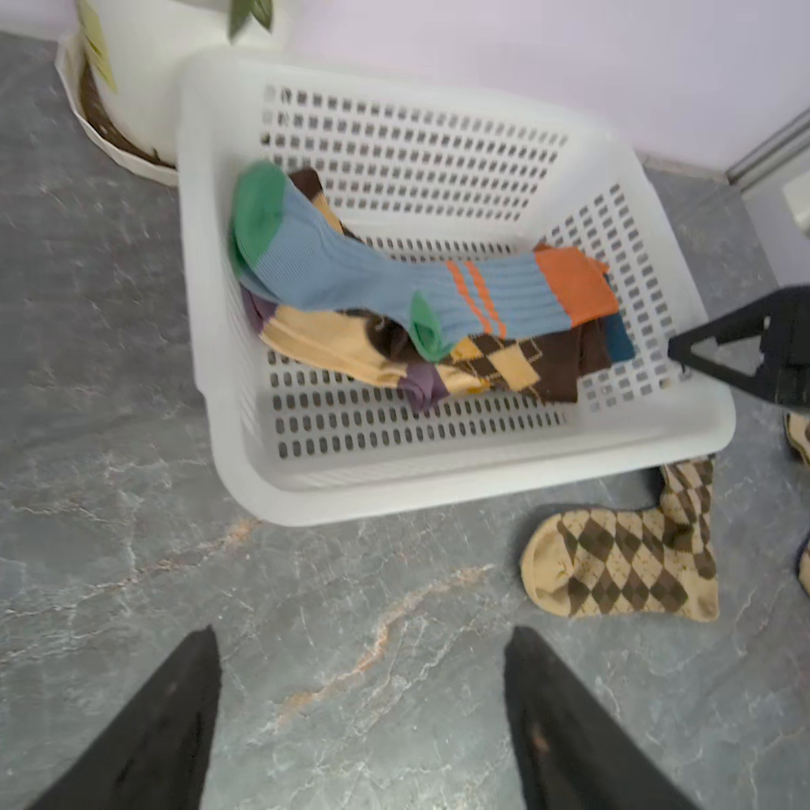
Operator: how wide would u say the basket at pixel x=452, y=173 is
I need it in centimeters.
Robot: 25.3 cm or so.
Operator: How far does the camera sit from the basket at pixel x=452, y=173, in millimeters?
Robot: 359 mm.
